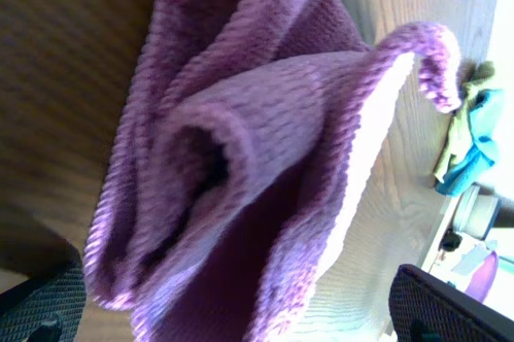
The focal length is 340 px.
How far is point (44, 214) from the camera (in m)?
0.086
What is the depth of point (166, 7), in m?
0.083
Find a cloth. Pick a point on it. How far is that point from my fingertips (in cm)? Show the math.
Where the fingertips would meet: pixel (229, 279), depth ≈ 9.5 cm
Cloth: pixel (481, 159), depth ≈ 55.4 cm
Ahead = object depth − fingertip depth = 55.4 − 9.5 = 45.9 cm
Right of the fingertips ≈ 41.7 cm
Down from the fingertips ≈ -3.7 cm
Straight-line distance = √(ahead² + right² + down²) = √(45.9² + 41.7² + (-3.7)²) = 62.1 cm
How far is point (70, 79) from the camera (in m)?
0.079
